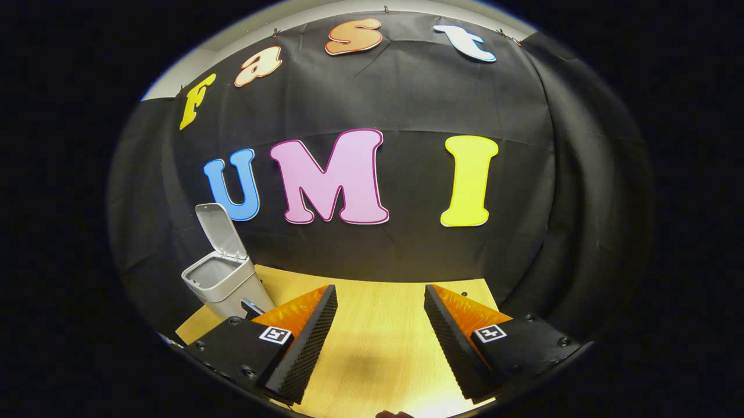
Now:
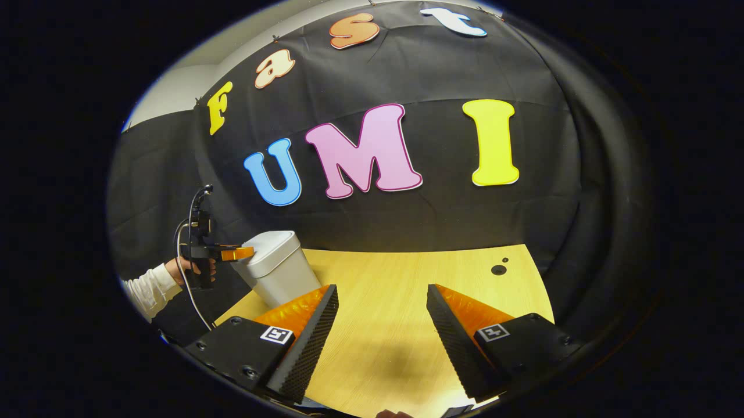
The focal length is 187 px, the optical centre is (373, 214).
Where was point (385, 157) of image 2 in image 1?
[352, 188]
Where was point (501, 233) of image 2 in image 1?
[461, 268]
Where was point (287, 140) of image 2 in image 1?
[251, 152]
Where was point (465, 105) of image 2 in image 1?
[448, 141]
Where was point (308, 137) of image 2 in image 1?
[274, 153]
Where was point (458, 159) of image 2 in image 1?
[429, 197]
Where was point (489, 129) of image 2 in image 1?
[467, 168]
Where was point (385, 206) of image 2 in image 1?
[347, 237]
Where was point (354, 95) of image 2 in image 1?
[332, 112]
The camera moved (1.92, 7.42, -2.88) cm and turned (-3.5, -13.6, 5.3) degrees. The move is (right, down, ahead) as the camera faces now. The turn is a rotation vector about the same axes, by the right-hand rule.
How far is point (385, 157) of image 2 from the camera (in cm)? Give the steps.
In image 1: (352, 188)
Lens distortion: too large to triangulate
Depth ~ 52.1 cm
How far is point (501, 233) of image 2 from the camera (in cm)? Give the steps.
In image 1: (461, 268)
Lens distortion: too large to triangulate
Depth ~ 53.0 cm
